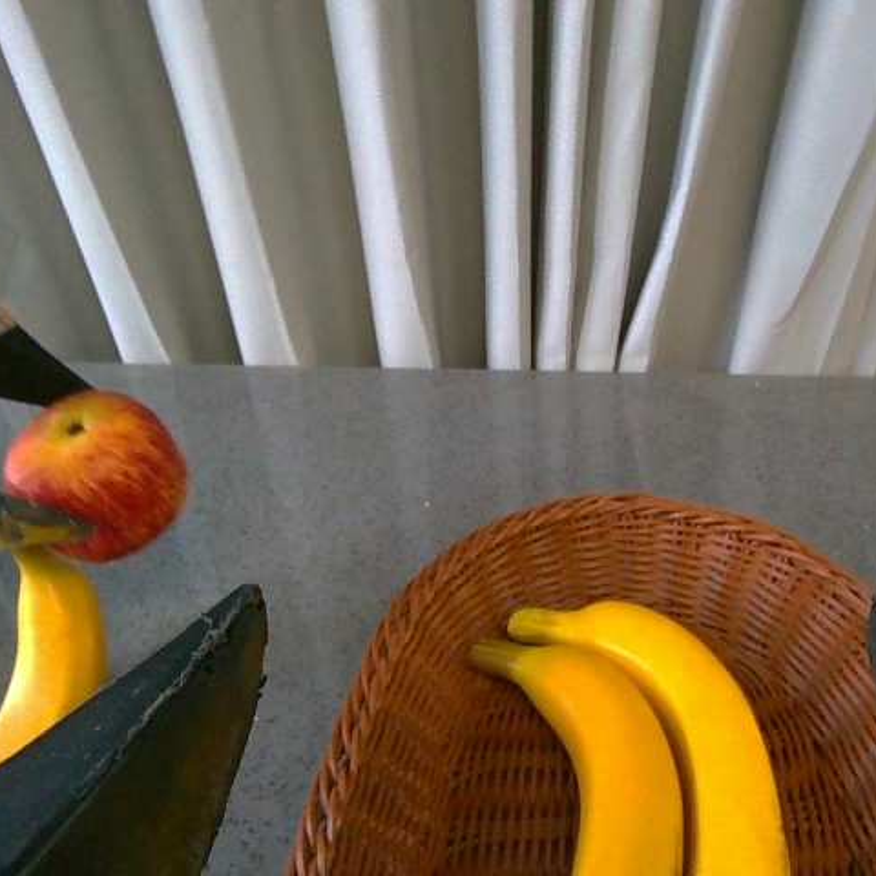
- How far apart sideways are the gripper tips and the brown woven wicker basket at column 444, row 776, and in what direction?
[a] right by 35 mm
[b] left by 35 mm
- [b]
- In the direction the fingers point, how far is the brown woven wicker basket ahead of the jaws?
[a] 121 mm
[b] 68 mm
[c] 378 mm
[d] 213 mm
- [a]
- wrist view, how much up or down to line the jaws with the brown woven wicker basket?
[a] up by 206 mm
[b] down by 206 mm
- [b]
